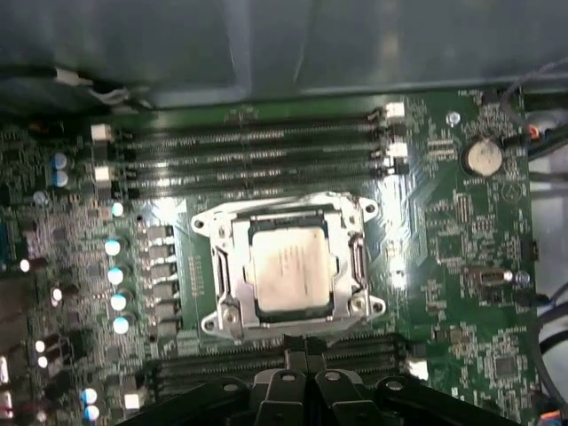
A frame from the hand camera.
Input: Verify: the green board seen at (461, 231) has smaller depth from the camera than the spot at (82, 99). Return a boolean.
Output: false
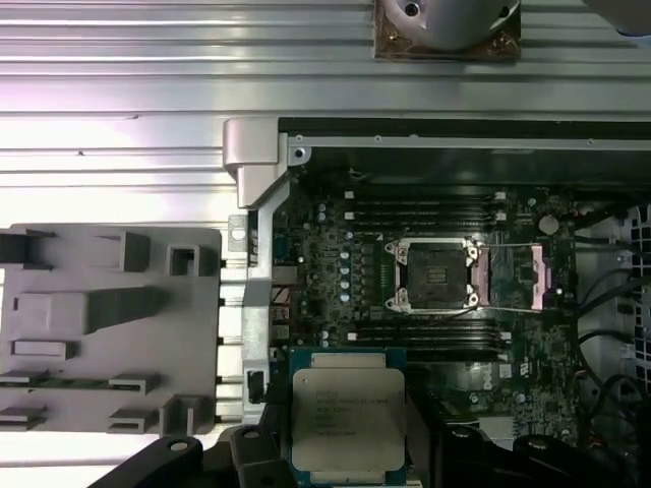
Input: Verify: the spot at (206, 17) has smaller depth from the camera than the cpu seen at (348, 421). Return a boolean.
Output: false
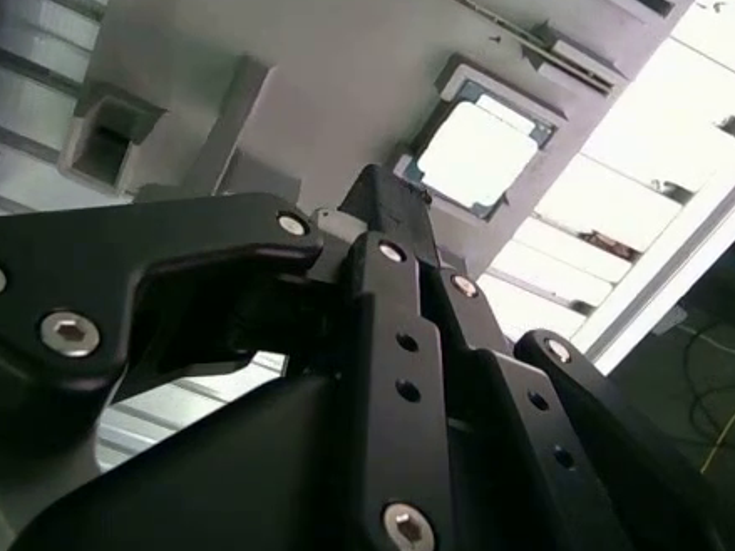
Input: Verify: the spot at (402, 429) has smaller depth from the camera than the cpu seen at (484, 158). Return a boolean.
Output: true
